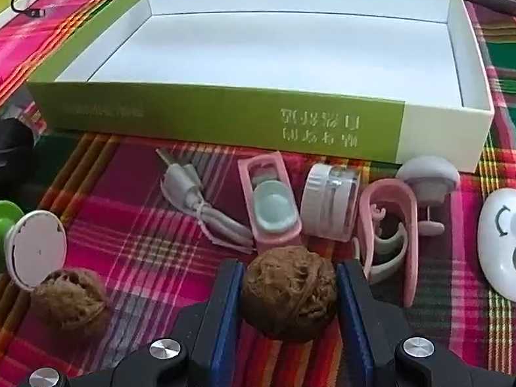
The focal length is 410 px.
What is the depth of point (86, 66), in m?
0.25
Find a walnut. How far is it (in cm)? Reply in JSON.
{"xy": [286, 299], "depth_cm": 9.8}
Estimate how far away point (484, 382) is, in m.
0.07
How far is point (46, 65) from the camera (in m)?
0.21
